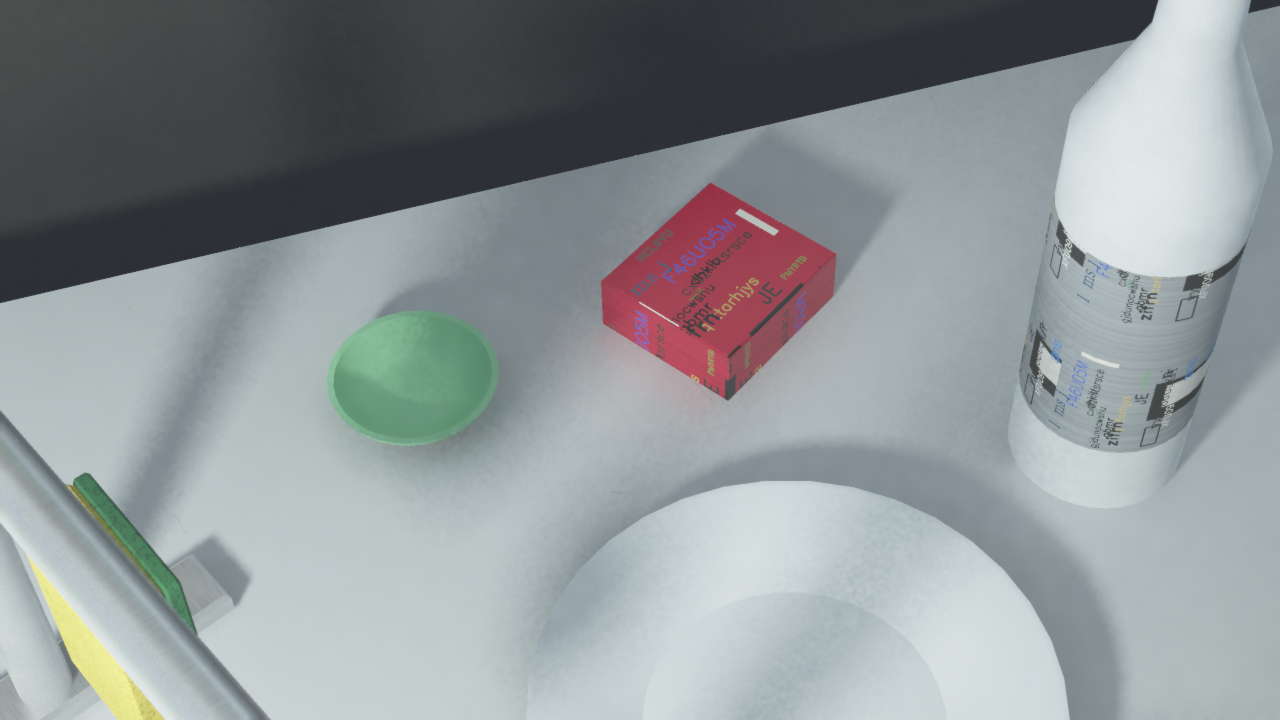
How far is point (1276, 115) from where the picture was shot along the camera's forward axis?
41.34 inches

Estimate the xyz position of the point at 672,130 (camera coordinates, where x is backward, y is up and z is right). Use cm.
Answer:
(-118.5, 13.2, 1.9)

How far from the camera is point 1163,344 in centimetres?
81.1

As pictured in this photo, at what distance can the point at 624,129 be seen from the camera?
1173 millimetres

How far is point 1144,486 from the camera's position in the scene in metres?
0.889

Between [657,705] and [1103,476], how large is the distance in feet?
0.707

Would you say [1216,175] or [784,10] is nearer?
[1216,175]

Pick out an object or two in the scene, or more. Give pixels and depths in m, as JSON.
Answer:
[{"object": "box", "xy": [718, 290], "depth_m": 0.938}]

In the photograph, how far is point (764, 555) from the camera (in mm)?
871

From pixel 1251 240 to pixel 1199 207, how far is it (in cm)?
26.0

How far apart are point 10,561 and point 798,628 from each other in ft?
1.032

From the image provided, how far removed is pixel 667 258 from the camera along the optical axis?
0.951m

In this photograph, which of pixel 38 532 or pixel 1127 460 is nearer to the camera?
pixel 38 532

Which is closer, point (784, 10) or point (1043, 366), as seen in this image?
point (1043, 366)

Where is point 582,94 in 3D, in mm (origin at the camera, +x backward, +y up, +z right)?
(-1142, 147, -32)

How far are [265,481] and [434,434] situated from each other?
7.9cm

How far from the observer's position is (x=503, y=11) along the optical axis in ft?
3.545

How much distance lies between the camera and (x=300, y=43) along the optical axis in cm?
105.5
